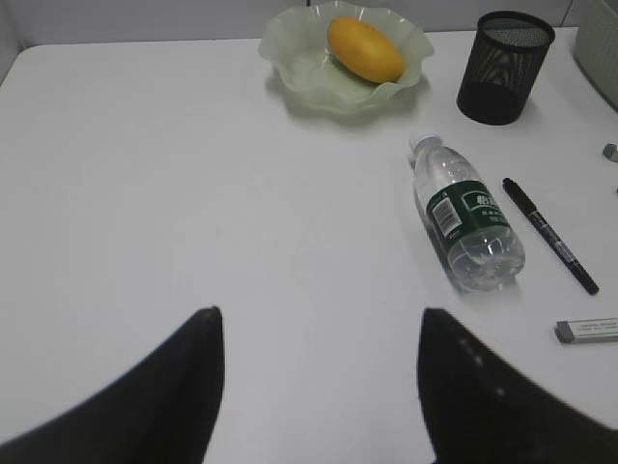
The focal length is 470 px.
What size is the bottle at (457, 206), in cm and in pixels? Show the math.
Actual size ≈ 16.3 cm
Opposite edges: (424, 138), (498, 287)
Size in pixels = √((498 − 424)² + (287 − 138)²) = 166 px
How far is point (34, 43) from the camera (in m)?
0.655
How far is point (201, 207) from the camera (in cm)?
46.9
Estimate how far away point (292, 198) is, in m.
0.481
